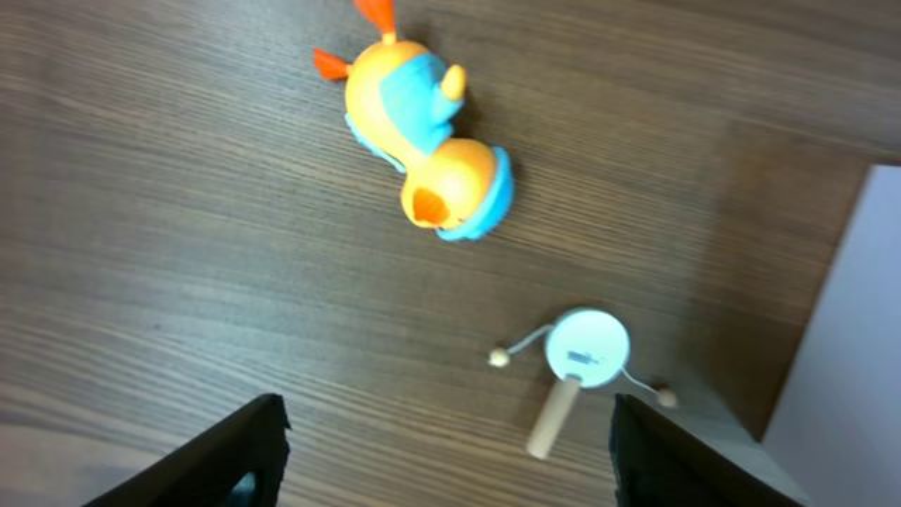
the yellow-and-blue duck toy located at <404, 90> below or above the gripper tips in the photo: Above.
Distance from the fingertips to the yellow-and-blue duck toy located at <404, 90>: 15 centimetres.
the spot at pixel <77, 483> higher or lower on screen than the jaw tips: Lower.
